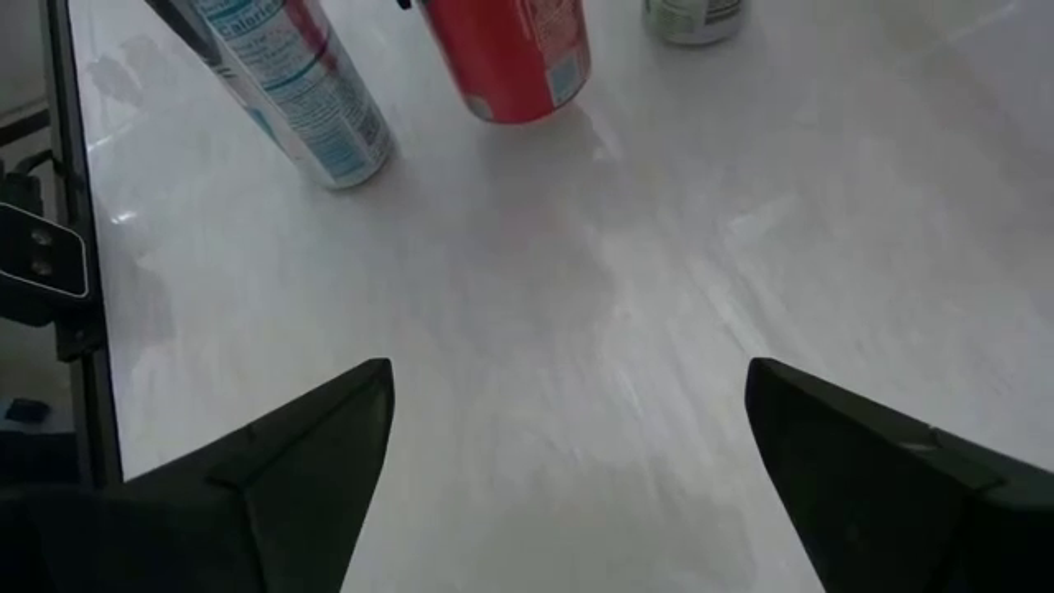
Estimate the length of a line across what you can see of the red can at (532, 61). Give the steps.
Real size ≈ 6.5 cm
Opposite edges: (447, 61), (590, 61)
Apparent size = 590 − 447 = 143 px
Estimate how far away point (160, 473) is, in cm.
6.1
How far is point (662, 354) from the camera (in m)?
0.23
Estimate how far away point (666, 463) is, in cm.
21.7
